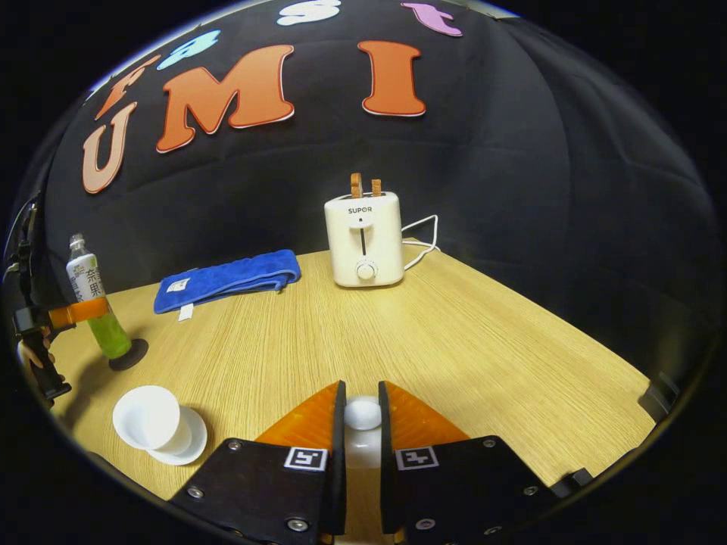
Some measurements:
Looking through the camera, the teacup lid at pixel (362, 415) is about 11.1 cm away.
The spot at pixel (468, 239) is at a depth of 68.0 cm.
The camera is separated from the spot at pixel (469, 362) by 21.6 cm.
Comparing the spot at pixel (419, 177) with the spot at pixel (175, 334), the object at greater depth is the spot at pixel (419, 177).
In this image, the depth of the spot at pixel (527, 408) is roughly 13.9 cm.
From the viewpoint of this photo, the spot at pixel (519, 236) is 59.9 cm away.
Looking through the camera, the spot at pixel (288, 207) is about 56.2 cm away.
